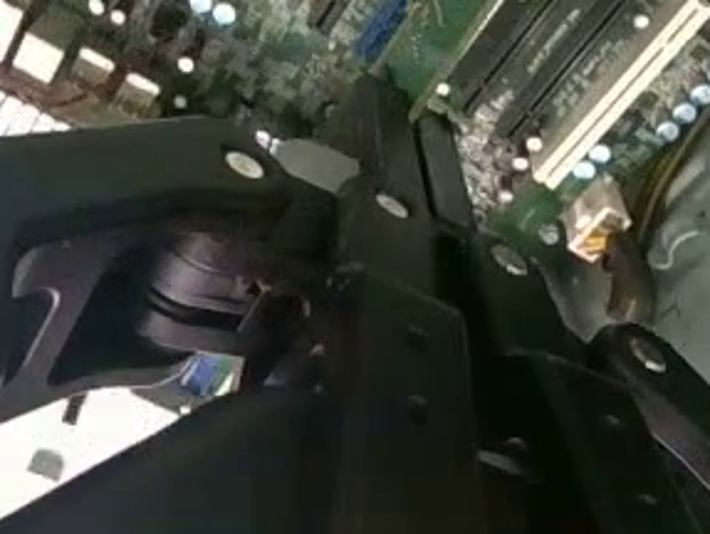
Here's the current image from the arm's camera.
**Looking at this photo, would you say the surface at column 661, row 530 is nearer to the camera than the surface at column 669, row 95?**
Yes.

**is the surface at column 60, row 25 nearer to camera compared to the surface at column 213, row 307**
No.

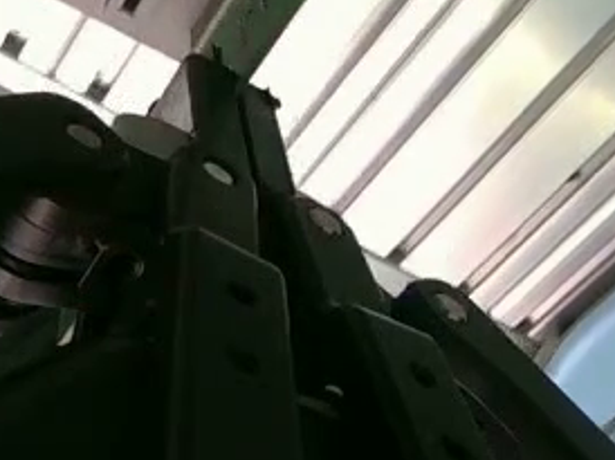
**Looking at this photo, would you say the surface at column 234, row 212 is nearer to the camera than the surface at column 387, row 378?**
No.

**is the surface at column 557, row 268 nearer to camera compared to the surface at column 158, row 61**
No.

